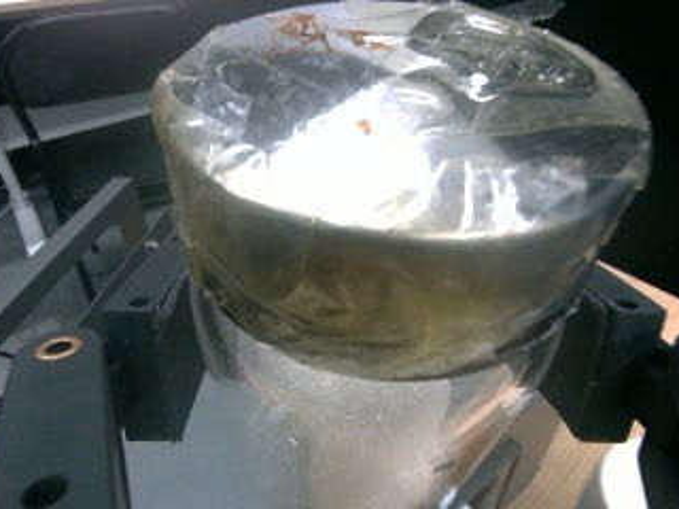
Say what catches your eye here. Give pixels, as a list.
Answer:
- clear jar (399, 213)

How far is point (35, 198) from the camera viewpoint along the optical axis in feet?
5.409

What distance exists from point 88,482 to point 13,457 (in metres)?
0.011

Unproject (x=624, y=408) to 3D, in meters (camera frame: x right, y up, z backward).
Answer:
(0.050, -0.027, -0.083)

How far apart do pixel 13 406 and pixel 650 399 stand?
3.73 inches

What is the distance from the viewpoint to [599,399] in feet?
0.271

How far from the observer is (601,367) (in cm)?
8.0

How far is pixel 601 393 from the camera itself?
82mm

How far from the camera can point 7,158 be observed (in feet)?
4.973

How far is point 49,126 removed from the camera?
124.7 centimetres

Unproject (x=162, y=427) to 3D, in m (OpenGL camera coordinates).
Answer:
(-0.032, -0.031, -0.081)

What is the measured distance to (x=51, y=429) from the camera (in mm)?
56

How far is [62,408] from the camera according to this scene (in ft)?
0.192
